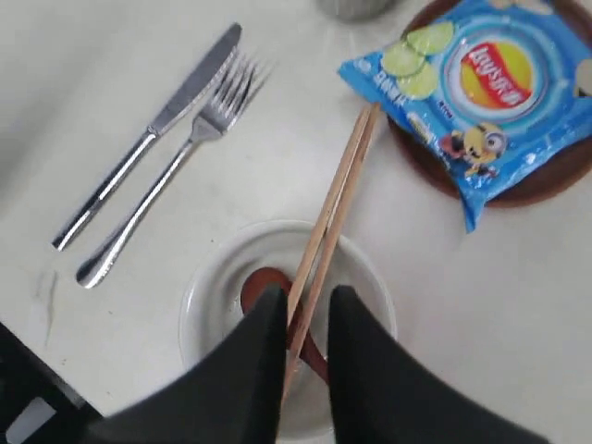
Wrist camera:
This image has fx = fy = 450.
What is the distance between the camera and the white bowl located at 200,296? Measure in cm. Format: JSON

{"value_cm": 30}

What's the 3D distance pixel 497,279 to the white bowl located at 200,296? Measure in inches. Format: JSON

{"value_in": 8}

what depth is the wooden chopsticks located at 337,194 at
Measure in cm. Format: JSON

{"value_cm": 31}

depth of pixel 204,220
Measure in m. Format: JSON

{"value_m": 0.33}

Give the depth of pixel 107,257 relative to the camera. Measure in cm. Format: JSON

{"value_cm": 34}

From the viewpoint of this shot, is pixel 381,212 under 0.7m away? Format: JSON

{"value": true}

